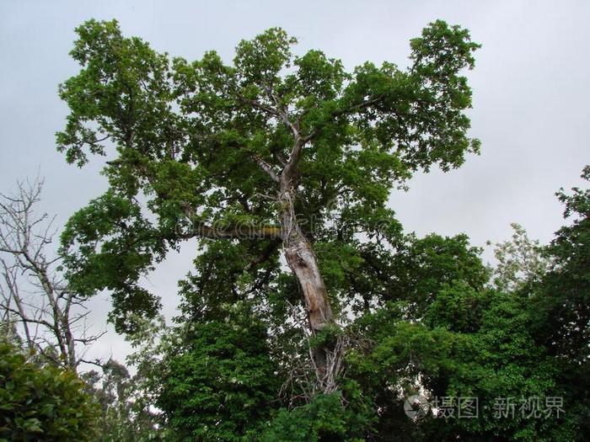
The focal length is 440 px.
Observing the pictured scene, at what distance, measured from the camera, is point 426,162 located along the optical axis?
11406 millimetres

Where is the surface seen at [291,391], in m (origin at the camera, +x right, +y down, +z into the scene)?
(-0.08, 3.50, 9.05)

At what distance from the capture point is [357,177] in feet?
39.9

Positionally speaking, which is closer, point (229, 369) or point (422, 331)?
point (422, 331)

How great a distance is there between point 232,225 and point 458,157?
566 centimetres

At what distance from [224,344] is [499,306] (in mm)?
5668

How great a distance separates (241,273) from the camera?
39.9 ft

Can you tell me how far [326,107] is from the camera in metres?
9.88

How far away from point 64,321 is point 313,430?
17.3 feet

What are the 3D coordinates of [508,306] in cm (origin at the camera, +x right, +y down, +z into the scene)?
(410, 164, 851)

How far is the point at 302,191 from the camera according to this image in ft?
42.5

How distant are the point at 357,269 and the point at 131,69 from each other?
7.96m

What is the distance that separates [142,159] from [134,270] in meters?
2.92

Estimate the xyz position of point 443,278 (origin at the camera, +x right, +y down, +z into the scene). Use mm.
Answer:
(3640, 1402, 10836)

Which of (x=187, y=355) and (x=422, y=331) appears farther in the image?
(x=187, y=355)

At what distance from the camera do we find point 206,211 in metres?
10.9

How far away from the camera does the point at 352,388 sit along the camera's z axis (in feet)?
24.3

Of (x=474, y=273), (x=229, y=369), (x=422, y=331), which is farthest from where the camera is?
(x=474, y=273)

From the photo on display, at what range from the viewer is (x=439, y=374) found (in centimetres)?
809

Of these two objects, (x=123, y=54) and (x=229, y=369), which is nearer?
(x=229, y=369)

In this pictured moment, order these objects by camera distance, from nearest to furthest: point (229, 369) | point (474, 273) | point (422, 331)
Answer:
point (422, 331) → point (229, 369) → point (474, 273)

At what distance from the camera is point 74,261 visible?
1068 cm

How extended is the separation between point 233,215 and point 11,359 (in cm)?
662
